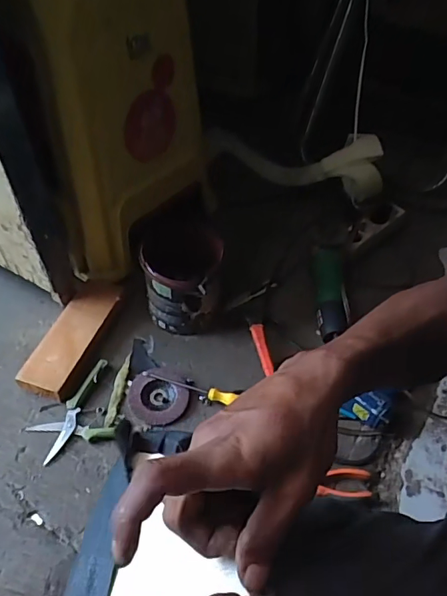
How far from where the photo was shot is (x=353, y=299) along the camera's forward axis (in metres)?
0.924

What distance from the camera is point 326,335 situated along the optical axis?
0.828 m

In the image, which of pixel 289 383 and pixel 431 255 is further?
pixel 431 255

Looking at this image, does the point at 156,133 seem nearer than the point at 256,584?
No

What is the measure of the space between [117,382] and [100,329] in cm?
9.9

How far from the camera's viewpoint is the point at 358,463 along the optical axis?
724mm

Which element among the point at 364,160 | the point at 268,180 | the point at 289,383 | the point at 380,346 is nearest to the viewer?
the point at 289,383

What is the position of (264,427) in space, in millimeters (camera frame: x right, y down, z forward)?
(23, 74, 266)

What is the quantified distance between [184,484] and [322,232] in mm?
773

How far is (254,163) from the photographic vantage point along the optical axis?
3.790ft

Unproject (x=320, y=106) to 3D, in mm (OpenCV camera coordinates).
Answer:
(247, -485, 1220)

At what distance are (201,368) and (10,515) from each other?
0.356 metres

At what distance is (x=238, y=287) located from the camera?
3.093 feet

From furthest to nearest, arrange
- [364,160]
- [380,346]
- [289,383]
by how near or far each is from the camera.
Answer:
[364,160], [380,346], [289,383]

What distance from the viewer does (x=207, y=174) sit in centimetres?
101.1

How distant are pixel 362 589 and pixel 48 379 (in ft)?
1.917

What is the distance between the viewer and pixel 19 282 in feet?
2.922

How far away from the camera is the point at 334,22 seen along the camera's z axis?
121.4 cm

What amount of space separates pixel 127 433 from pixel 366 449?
48.3 cm

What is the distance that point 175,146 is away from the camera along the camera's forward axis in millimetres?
906

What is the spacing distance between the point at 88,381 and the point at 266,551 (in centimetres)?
56.2

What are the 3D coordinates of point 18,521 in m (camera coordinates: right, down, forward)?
(-0.281, 0.307, 0.639)
